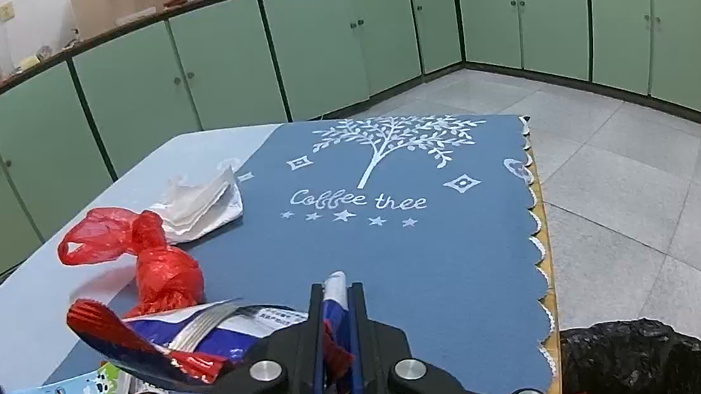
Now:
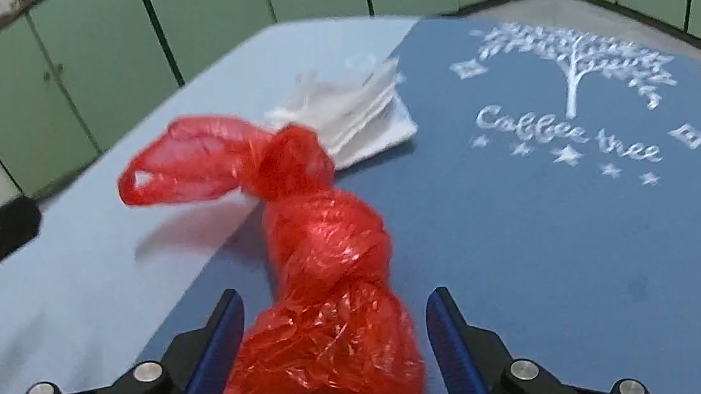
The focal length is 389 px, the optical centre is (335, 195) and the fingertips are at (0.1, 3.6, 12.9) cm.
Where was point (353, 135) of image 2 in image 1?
[199, 218]
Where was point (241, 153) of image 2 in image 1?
[125, 229]
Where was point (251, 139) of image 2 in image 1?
[130, 221]
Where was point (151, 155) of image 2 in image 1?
[77, 231]
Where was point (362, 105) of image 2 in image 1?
[206, 198]
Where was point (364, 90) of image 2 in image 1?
[207, 187]
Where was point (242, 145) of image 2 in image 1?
[126, 224]
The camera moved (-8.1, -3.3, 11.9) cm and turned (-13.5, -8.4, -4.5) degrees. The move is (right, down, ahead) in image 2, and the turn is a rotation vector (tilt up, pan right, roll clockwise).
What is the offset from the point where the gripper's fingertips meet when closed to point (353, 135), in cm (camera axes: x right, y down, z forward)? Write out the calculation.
Match in image 1: (199, 218)
Lens distortion: too large to triangulate
Estimated depth ≈ 23.1 cm
Right of the camera = (x - centre x) × depth / focal length = (353 - 335) × 23.1 / 389 = 1.1 cm
Down from the camera = (y - centre y) × depth / focal length = (135 - 195) × 23.1 / 389 = -3.6 cm
Offset = (right, down, depth) - fingertips = (1.1, -3.6, 23.1) - (0.1, 3.6, 12.9) = (1.0, -7.2, 10.2) cm
Between the fingers? no
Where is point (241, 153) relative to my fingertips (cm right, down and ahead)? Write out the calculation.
Match in image 1: (125, 229)
Lens distortion: too large to triangulate
Estimated depth ≈ 17.7 cm
Right of the camera ≈ -4.4 cm
Down from the camera ≈ -2.0 cm
Offset = (right, down, depth) - fingertips = (-4.4, -2.0, 17.7) - (0.1, 3.6, 12.9) = (-4.5, -5.6, 4.8) cm
Between the fingers? no
